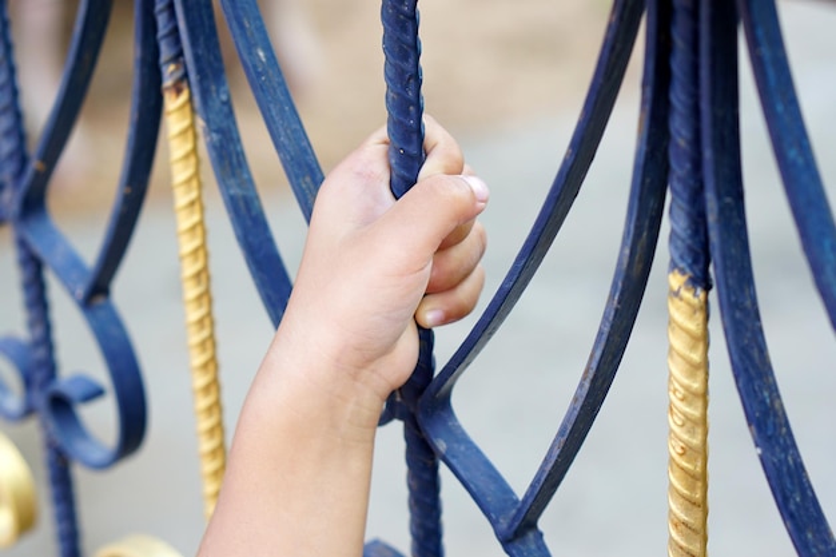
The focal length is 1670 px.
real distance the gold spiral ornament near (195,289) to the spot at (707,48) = 30 cm
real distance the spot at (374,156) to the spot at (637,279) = 12 cm
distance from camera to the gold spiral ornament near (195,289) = 73 cm
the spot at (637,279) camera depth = 56 cm
